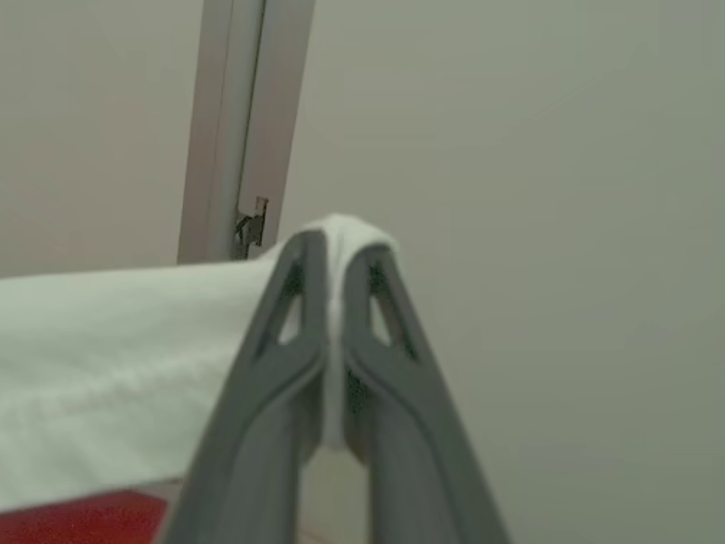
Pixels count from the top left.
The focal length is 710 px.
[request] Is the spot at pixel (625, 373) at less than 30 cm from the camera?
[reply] no
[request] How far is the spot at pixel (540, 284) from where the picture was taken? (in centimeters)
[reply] 44.3
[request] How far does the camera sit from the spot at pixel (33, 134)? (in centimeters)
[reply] 45.3
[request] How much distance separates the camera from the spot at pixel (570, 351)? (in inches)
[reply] 17.7
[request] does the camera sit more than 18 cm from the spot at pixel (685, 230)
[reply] yes
